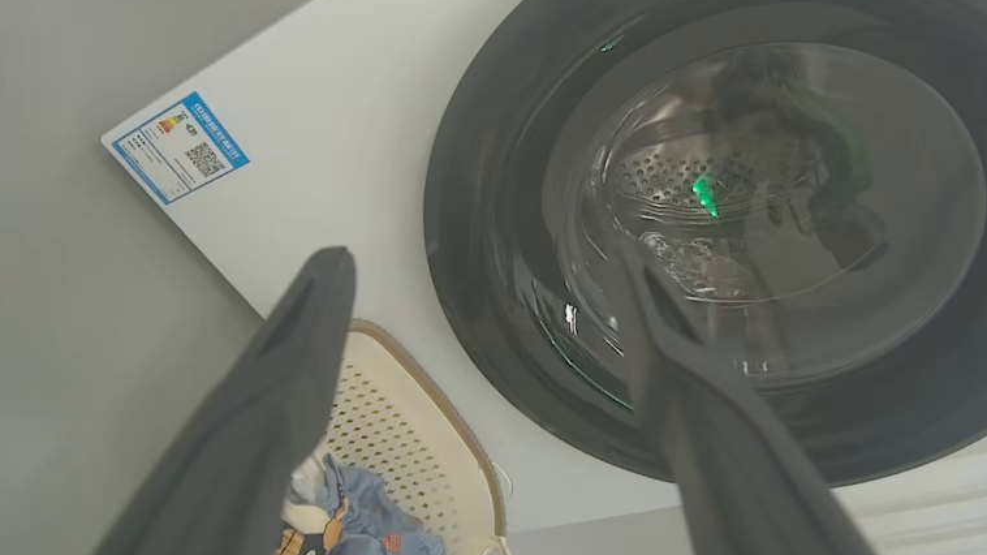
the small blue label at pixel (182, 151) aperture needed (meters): 0.066
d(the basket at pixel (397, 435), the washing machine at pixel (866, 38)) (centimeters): 52.9
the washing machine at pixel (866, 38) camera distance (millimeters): 394
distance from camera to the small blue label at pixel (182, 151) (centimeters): 51.5
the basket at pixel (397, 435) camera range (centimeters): 63.6
